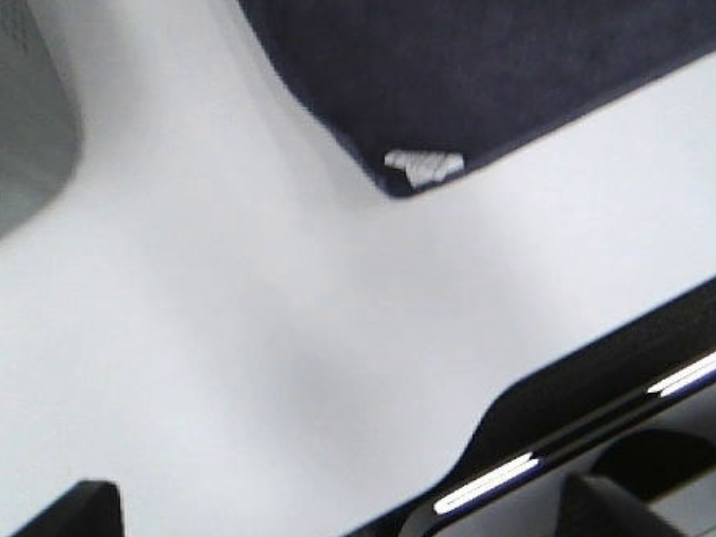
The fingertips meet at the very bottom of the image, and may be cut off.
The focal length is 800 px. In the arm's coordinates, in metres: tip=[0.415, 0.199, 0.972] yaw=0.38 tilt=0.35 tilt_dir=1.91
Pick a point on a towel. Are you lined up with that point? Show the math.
Towel: pixel (534, 51)
Spot straight below the gripper: (319, 385)
Error right in the image ≈ 0.097 m
Error up in the image ≈ 0.154 m
Image right, in the arm's axes = (cos(yaw), sin(yaw)) = (cos(0.38), sin(0.38)) = (0.929, 0.371)
Image up, in the arm's axes = (-sin(yaw), cos(yaw)) = (-0.371, 0.929)
Move = error right × image right + error up × image up = 0.097 × (0.929, 0.371) + 0.154 × (-0.371, 0.929) = (0.033, 0.179) m
Target = tip + move = (0.415, 0.199) + (0.033, 0.179) = (0.448, 0.378) m
Length of the move = √(0.033² + 0.179²) = 0.182 m
Lined up (within 0.02 m)? 0.182 ≥ 0.02, so no
